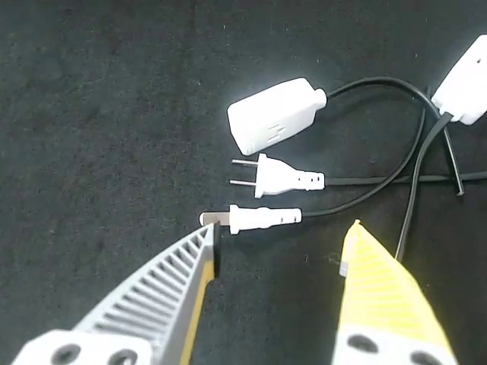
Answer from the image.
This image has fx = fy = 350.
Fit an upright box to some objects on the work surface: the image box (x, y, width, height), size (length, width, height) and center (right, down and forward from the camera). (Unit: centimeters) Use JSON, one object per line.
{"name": "white power plug", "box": [199, 205, 103, 29], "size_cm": [5.5, 1.3, 1.7], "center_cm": [0.3, 2.2, 18.5]}
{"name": "white power plug", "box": [228, 78, 99, 78], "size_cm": [5.5, 2.4, 2.7], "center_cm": [1.9, -3.7, 20.1]}

